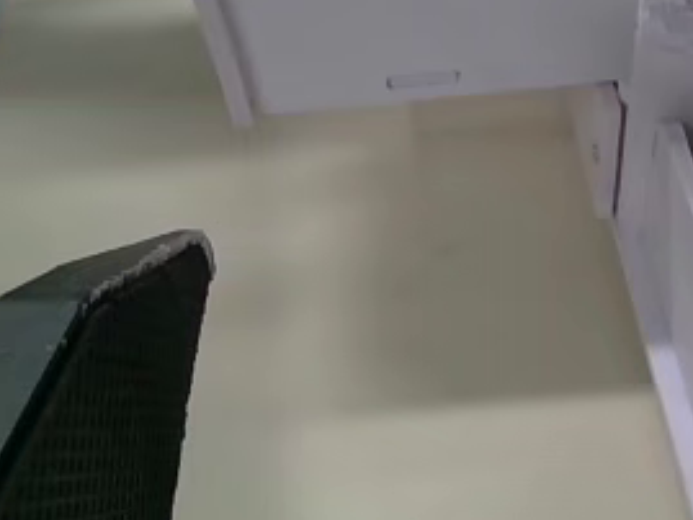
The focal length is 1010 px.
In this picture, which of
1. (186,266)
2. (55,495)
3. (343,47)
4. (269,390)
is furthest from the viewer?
(269,390)

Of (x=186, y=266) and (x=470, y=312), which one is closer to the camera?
(x=186, y=266)

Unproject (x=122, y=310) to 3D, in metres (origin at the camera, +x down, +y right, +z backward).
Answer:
(0.004, -0.017, -0.082)

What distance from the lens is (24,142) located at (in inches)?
14.87

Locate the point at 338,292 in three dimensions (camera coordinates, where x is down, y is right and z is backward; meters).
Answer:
(0.009, -0.002, -0.316)

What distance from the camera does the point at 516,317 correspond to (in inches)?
11.83

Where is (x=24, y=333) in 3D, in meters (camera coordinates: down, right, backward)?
(0.005, -0.022, -0.074)

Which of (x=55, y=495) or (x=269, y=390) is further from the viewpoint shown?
(x=269, y=390)

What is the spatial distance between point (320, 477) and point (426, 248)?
0.08 metres

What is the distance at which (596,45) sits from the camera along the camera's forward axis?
252mm

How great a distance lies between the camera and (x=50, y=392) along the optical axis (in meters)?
0.07

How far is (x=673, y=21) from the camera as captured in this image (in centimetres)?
23.1

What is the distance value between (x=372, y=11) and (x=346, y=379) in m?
0.11

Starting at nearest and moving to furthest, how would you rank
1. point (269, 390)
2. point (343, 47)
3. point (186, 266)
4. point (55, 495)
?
point (55, 495), point (186, 266), point (343, 47), point (269, 390)

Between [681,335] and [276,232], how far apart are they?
0.448 ft

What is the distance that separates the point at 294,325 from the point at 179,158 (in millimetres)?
85

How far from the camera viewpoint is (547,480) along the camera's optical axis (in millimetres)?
271

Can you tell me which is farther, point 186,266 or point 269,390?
point 269,390

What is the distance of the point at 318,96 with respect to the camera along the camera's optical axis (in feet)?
0.86

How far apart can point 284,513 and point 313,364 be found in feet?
0.15

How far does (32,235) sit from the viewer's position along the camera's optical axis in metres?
0.35

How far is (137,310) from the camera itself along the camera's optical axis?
3.34 inches

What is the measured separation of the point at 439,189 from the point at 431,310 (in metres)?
0.05
